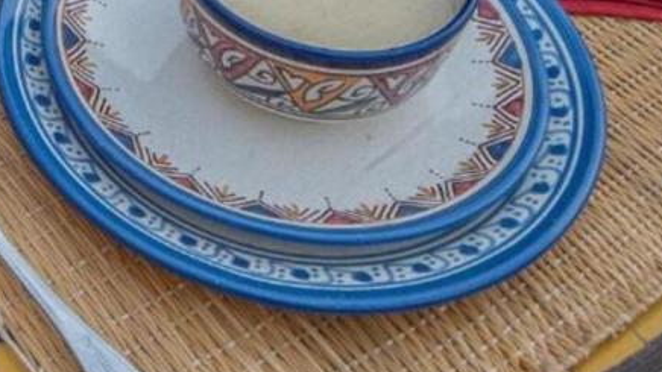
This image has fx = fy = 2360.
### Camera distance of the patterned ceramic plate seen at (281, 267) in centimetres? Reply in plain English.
Somewhere near 91.8 centimetres.

